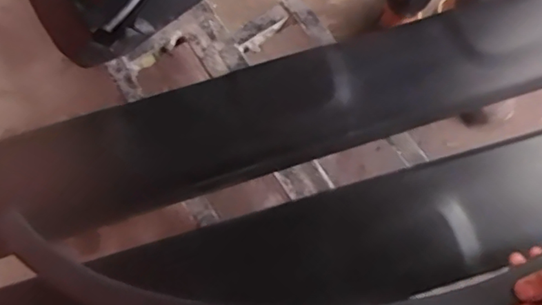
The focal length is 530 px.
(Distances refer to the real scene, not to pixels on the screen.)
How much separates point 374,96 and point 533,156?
0.19 metres

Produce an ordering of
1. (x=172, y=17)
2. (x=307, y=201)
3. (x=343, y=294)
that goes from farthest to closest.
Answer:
1. (x=172, y=17)
2. (x=307, y=201)
3. (x=343, y=294)

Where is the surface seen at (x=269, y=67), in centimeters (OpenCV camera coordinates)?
(0.0, -10.5, 64.3)

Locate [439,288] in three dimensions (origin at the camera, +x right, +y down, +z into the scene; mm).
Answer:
(171, 137, 539)

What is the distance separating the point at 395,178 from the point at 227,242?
7.73 inches

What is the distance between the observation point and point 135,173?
2.108 ft

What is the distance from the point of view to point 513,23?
2.040ft

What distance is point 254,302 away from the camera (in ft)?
1.73

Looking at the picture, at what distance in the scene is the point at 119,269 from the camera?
59.9 centimetres

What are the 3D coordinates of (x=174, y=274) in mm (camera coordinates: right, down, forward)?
(-96, 123, 571)

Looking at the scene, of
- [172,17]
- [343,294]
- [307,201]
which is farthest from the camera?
[172,17]

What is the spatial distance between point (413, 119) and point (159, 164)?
301mm

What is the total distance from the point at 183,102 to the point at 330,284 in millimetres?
277

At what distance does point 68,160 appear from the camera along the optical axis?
0.65m

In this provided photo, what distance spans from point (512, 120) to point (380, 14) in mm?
321

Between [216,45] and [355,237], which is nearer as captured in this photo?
[355,237]

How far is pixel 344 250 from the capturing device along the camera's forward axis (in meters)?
0.55

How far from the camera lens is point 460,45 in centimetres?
62.0

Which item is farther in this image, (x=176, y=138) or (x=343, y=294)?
(x=176, y=138)

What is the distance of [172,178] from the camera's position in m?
0.64

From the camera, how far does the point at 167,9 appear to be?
2.189 ft

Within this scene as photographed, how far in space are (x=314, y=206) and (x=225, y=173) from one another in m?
0.11

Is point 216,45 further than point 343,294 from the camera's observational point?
Yes
